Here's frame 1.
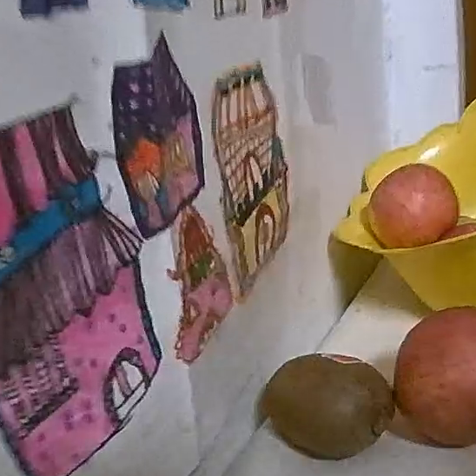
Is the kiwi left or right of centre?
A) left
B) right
B
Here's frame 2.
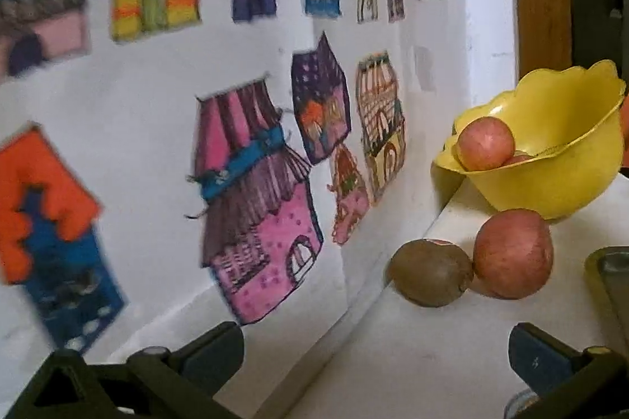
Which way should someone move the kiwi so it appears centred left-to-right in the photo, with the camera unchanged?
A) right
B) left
B
